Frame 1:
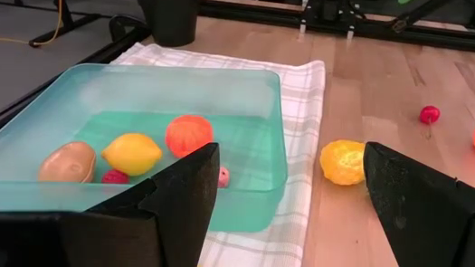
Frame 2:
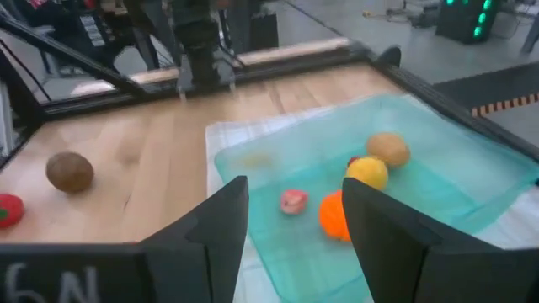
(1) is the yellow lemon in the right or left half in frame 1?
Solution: Left.
